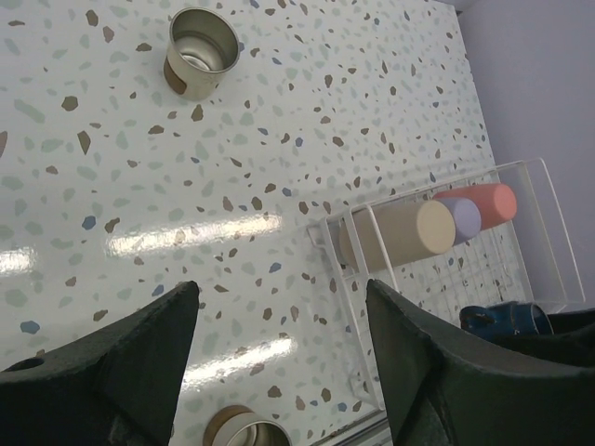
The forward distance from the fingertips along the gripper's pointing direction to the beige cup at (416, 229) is 170 mm.
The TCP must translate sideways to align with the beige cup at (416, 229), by 128 mm to the right.
